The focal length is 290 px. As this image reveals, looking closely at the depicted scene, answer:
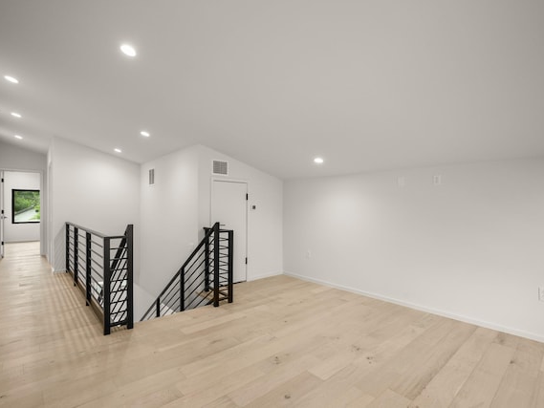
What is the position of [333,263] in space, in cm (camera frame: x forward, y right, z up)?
(501, 107, -104)

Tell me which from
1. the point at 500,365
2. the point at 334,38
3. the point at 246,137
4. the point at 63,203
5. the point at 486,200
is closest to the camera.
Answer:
the point at 334,38

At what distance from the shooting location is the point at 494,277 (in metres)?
3.30

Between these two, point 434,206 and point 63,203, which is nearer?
point 434,206

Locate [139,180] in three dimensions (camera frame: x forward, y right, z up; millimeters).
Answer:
(7205, -3365, 601)

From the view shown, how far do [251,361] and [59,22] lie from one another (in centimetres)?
328

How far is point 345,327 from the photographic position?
10.7 feet

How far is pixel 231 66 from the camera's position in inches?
102

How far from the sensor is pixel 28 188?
10.6m

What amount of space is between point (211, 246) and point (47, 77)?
3104mm

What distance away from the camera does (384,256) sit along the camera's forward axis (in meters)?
4.30

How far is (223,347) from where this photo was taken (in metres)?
2.72

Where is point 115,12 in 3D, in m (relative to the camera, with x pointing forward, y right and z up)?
(2.13, -1.18, 1.43)

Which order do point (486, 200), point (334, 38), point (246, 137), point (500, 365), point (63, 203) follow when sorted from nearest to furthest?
point (334, 38)
point (500, 365)
point (486, 200)
point (246, 137)
point (63, 203)

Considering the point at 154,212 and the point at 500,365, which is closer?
the point at 500,365

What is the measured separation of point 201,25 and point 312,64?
91 cm

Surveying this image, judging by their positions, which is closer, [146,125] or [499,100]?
[499,100]

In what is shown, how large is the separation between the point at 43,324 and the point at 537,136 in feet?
17.6

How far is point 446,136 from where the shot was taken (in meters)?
3.02

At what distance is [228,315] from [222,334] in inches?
21.4

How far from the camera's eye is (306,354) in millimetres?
2623

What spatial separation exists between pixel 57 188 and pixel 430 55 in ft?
23.0

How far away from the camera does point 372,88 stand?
252 centimetres
